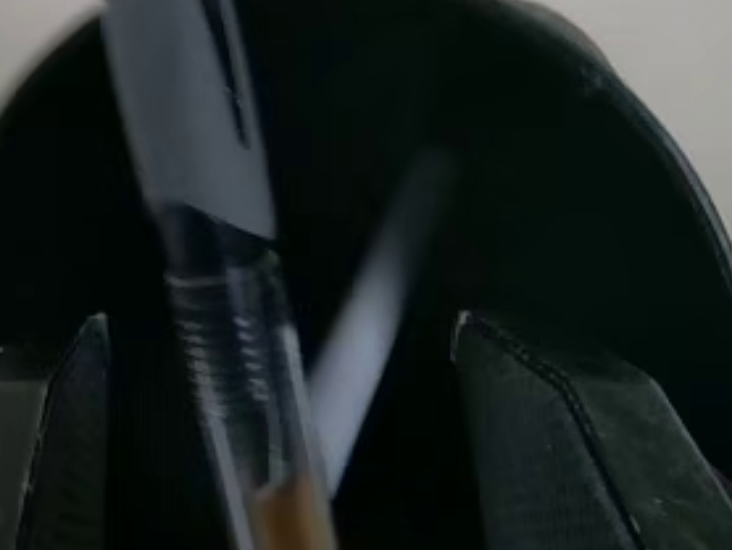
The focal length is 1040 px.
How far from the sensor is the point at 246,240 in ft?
0.283

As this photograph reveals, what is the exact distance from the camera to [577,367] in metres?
0.086

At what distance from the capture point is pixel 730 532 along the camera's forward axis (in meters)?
0.070

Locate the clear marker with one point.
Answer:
(211, 206)

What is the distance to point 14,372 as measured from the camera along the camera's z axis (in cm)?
8.8

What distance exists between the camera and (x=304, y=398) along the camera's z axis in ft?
0.295

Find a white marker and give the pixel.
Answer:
(383, 296)

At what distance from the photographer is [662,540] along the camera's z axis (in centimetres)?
6.9
